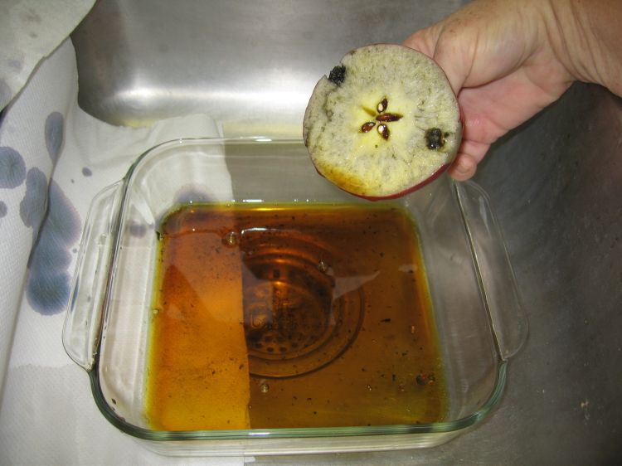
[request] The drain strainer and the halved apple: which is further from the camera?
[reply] The drain strainer.
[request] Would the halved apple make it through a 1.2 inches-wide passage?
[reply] No.
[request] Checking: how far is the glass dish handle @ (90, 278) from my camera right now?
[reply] About 18.4 inches.
